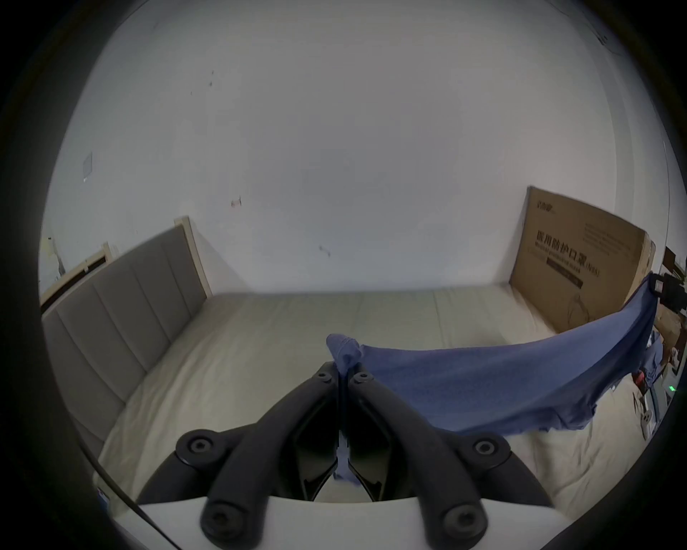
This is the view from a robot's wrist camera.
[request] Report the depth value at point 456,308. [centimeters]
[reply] About 68.3 centimeters.
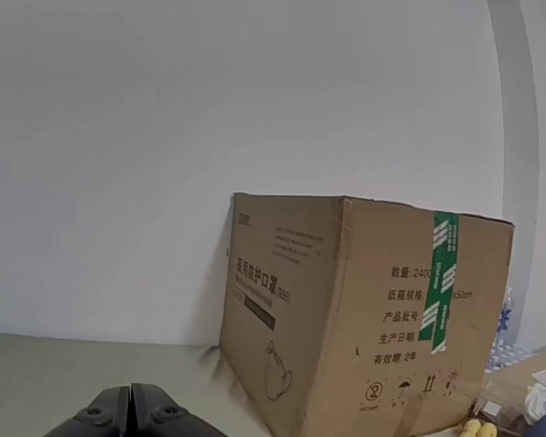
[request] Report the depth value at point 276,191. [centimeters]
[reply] About 124.7 centimeters.
